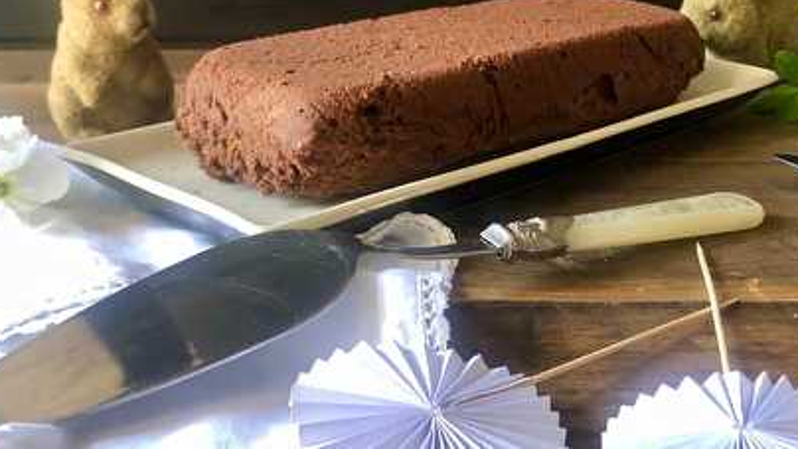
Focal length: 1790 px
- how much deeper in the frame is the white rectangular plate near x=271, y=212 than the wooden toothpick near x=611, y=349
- 9.4 cm
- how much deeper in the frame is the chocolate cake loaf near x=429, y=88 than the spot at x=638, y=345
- 9.8 cm
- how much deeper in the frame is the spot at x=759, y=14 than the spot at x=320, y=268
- 24.0 cm
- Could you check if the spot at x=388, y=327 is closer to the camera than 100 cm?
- yes
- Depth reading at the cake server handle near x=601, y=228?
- 65.8 cm
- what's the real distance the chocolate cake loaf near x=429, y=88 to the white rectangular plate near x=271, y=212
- 7.9 cm
